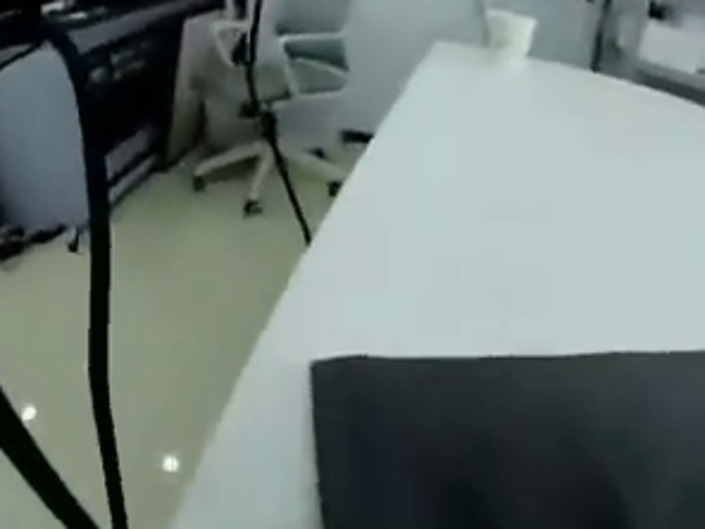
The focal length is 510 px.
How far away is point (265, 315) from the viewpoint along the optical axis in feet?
4.592

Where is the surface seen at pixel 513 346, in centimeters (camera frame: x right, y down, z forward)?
(6.2, 3.1, 18.7)

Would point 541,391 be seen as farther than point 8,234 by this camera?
No

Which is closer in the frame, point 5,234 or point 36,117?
point 36,117

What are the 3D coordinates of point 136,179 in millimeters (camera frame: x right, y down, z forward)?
(-901, -369, 1964)

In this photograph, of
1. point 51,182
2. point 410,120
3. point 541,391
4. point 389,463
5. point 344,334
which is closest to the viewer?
point 389,463

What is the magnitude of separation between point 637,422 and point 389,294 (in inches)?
4.40

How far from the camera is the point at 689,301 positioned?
0.219 metres

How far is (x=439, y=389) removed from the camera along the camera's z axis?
6.56 inches

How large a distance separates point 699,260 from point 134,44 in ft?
6.231

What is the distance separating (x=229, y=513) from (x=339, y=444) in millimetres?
40

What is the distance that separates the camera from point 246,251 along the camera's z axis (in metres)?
1.646

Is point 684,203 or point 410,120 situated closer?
point 684,203

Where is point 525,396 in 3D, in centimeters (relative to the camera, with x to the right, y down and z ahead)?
(6.0, 4.5, 16.4)

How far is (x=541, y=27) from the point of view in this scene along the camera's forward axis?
966 mm

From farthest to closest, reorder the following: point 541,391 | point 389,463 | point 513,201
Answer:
point 513,201 > point 541,391 > point 389,463

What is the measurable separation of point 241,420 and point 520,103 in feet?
1.484

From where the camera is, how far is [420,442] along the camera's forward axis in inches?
5.85

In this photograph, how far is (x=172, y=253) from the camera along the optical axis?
1.628 meters

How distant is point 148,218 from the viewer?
1.823 meters

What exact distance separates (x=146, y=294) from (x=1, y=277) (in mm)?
676

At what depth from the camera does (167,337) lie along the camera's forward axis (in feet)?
4.308

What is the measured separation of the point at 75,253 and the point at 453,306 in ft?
5.864
